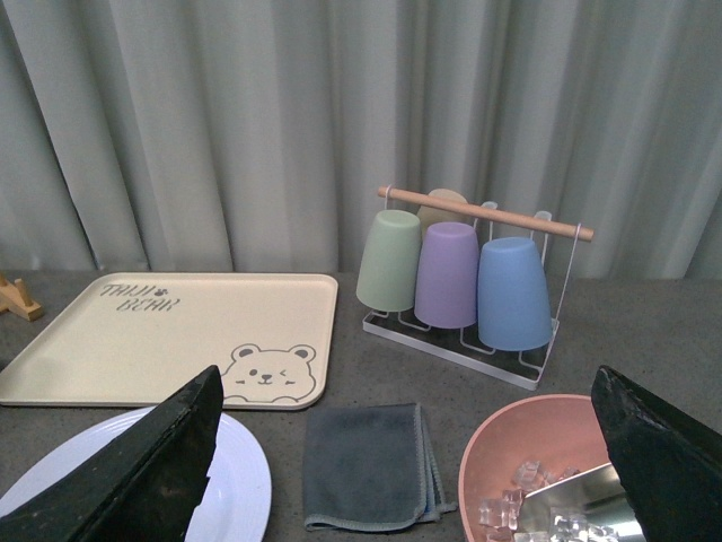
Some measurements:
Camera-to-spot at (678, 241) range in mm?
It's 699 millimetres away.

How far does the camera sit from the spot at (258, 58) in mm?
Close to 571 millimetres.

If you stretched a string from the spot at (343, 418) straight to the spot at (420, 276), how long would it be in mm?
Roughly 180 millimetres.

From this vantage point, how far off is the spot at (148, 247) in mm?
Roughly 747 millimetres from the viewpoint.

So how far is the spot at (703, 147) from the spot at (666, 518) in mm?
Approximately 739 millimetres.

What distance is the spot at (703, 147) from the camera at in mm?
Maybe 634 millimetres.

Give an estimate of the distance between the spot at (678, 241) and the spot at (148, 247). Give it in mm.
approx 855 millimetres

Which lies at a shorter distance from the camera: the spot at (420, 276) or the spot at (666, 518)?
The spot at (666, 518) sits closer.

